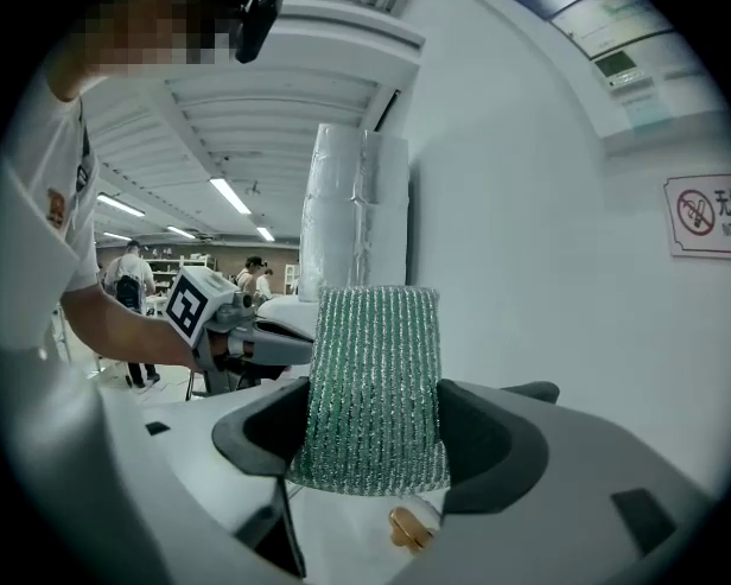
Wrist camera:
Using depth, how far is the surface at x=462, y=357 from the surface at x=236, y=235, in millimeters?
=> ~6188 millimeters
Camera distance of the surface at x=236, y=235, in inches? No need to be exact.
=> ~182 inches
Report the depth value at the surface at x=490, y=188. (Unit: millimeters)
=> ~351 millimeters
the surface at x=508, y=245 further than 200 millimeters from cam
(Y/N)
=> Y
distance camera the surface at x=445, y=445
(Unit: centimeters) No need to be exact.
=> ~6 centimeters
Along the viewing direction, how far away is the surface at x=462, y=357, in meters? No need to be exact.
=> ~0.42 meters
